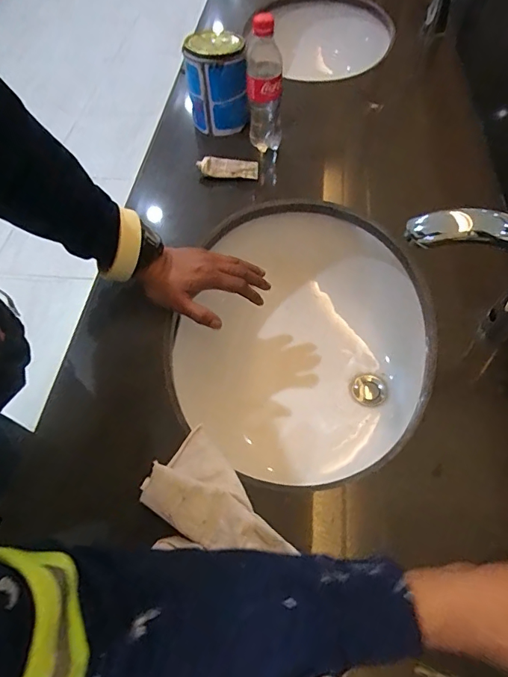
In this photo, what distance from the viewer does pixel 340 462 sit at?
0.638 m

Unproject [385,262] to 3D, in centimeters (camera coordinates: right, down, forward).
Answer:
(21.2, -12.2, 71.7)

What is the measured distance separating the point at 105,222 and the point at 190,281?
0.125 m

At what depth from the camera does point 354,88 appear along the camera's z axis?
3.860 ft

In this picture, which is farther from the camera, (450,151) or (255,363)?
(450,151)

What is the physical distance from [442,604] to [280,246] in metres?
0.623

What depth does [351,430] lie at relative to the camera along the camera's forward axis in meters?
0.681

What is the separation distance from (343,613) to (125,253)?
16.73 inches

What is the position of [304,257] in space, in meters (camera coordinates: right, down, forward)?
(0.089, -0.144, 0.786)

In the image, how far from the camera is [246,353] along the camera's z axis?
733 millimetres

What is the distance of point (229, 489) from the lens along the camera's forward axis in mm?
443

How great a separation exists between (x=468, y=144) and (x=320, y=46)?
0.469 m

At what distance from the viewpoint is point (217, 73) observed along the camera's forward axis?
70.6 centimetres

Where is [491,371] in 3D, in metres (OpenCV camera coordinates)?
(0.295, 0.040, 0.550)

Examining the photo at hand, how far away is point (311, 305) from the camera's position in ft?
2.472

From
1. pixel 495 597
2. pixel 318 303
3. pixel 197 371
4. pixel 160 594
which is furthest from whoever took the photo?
pixel 318 303

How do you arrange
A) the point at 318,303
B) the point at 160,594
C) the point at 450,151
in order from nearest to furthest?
the point at 160,594 → the point at 318,303 → the point at 450,151

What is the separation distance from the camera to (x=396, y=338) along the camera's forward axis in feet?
2.459

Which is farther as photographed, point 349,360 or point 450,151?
point 450,151

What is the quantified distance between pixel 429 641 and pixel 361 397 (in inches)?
18.40

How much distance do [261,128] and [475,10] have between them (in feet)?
2.593

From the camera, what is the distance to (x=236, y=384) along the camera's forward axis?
2.279 ft

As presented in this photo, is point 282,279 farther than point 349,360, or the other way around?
point 282,279
